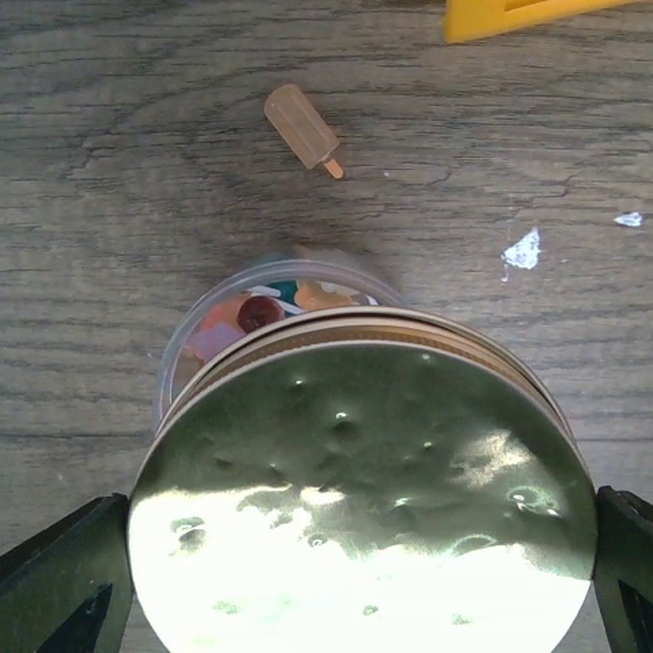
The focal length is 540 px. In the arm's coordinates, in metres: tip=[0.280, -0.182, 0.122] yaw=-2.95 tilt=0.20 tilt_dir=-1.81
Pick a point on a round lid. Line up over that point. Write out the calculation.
Round lid: at (374, 493)
Spot straight below the gripper: (363, 525)
Gap right in the image ≈ 0.001 m
Gap up in the image ≈ 0.010 m
Image right, in the arm's axes = (cos(yaw), sin(yaw)) = (cos(-2.95), sin(-2.95)) = (-0.982, -0.190)
Image up, in the arm's axes = (-sin(yaw), cos(yaw)) = (0.190, -0.982)
Move = gap right · image right + gap up · image up = 0.001 · (-0.982, -0.190) + 0.010 · (0.190, -0.982) = (0.001, -0.010) m
Target = tip + move = (0.280, -0.182) + (0.001, -0.010) = (0.281, -0.192) m
Length of the move = √(0.001² + (-0.010)²) = 0.010 m
Lined up to begin with (within 0.02 m)? 0.010 < 0.02, so yes
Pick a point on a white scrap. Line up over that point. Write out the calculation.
White scrap: at (634, 218)
Spot straight below the gripper: (363, 525)
Gap right in the image ≈ 0.114 m
Gap up in the image ≈ 0.047 m
Image right, in the arm's axes = (cos(yaw), sin(yaw)) = (cos(-2.95), sin(-2.95)) = (-0.982, -0.190)
Image up, in the arm's axes = (-sin(yaw), cos(yaw)) = (0.190, -0.982)
Move = gap right · image right + gap up · image up = 0.114 · (-0.982, -0.190) + 0.047 · (0.190, -0.982) = (-0.103, -0.068) m
Target = tip + move = (0.280, -0.182) + (-0.103, -0.068) = (0.177, -0.250) m
Length of the move = √((-0.103)² + (-0.068)²) = 0.123 m
Lined up to begin with (within 0.02 m)? 0.123 ≥ 0.02, so no
